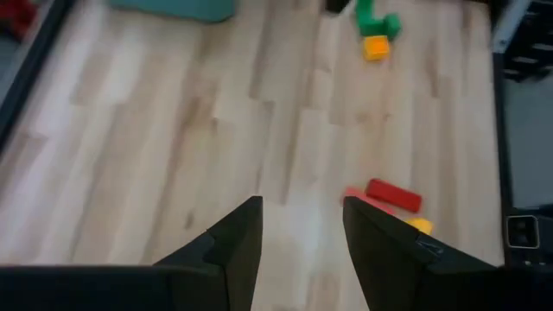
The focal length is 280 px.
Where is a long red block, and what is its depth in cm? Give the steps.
Location: (381, 190)
Edge pixels: (367, 185), (421, 204)
Size in pixels = sqrt((421 - 367)**2 + (204 - 185)**2) = 57 px
True size ~ 8.0 cm
Distance = focal length * true size / size in pixels = 280 * 8.0 / 57 = 39.3 cm
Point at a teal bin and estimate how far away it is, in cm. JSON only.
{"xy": [218, 14], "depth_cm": 45.2}
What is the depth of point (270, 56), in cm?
46.3
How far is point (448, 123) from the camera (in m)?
0.45
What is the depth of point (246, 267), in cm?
7.7
